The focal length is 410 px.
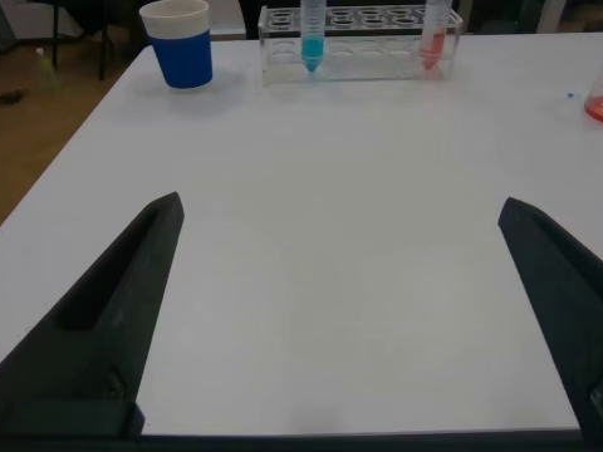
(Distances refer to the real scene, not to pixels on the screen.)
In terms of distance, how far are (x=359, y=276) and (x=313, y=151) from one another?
162mm

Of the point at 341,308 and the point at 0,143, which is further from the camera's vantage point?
the point at 0,143

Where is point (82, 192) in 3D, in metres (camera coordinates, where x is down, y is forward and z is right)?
(-0.030, 0.362, -0.195)

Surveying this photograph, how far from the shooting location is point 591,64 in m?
0.534

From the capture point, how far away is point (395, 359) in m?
0.239

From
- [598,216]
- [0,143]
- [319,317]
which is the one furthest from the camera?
[0,143]

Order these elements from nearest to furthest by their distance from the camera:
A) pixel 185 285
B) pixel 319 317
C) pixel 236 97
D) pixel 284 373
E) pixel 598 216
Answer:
pixel 284 373 → pixel 319 317 → pixel 185 285 → pixel 598 216 → pixel 236 97

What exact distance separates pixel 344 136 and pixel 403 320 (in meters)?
0.223

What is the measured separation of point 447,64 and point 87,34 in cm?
277.3

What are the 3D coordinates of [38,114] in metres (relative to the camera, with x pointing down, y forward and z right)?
(-0.550, 2.004, -1.302)

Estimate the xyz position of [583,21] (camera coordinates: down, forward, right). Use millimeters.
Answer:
(-1434, 2794, 1981)

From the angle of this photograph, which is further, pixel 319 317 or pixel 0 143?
pixel 0 143

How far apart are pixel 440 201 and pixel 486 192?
0.044m

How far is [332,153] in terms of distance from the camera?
398mm

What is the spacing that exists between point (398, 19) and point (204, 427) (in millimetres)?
502

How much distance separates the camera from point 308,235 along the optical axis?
31.6cm

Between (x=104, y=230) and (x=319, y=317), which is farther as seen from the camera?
(x=104, y=230)

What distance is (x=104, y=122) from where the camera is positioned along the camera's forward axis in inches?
17.79

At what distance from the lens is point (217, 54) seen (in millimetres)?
586

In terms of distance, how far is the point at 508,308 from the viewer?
26.2 cm

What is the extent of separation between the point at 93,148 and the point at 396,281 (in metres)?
0.329

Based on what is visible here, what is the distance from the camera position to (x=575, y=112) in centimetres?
44.3

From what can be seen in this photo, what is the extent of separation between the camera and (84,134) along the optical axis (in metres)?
0.434
